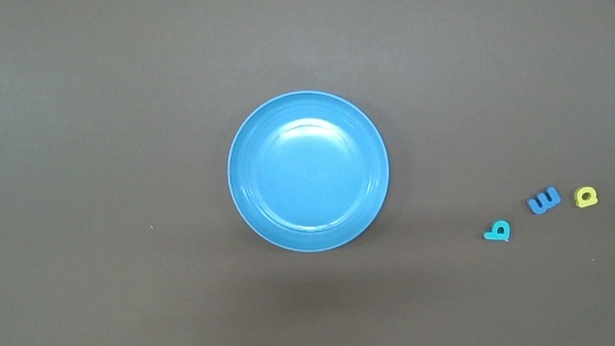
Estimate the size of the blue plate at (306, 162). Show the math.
True size ≈ 19.8 cm
Edges: (251, 114), (365, 229)
Size in pixels = √((365 - 251)² + (229 - 114)²) = 162 px
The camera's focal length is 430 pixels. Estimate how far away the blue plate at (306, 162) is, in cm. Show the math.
Depth = focal length · true size / size in pixels = 430 · 19.8 / 162 = 52.6 cm
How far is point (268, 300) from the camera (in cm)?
57.8
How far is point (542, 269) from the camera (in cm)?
56.0
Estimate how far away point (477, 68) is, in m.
0.519
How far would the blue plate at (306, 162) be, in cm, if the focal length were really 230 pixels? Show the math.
Depth = focal length · true size / size in pixels = 230 · 19.8 / 162 = 28.1 cm
